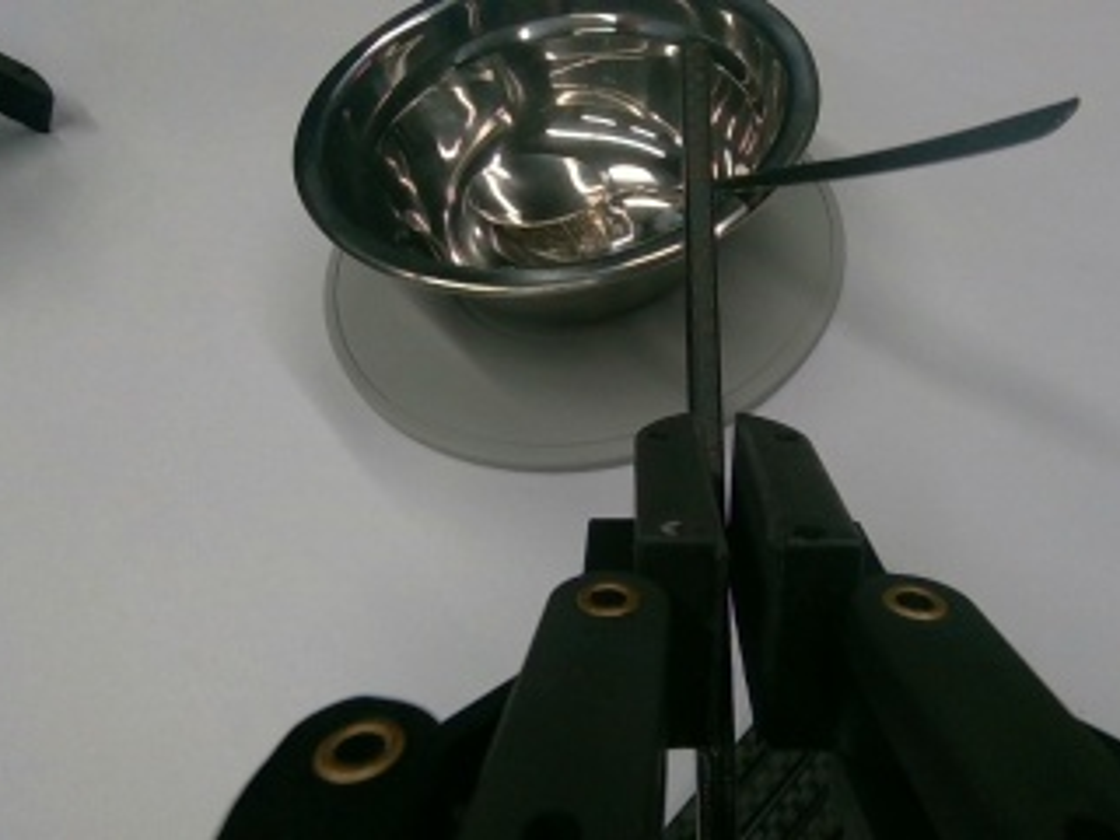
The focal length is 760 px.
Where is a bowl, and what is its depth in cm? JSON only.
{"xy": [488, 138], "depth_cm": 24.0}
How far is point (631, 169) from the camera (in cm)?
24.4
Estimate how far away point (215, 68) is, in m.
0.315
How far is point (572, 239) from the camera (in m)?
0.233
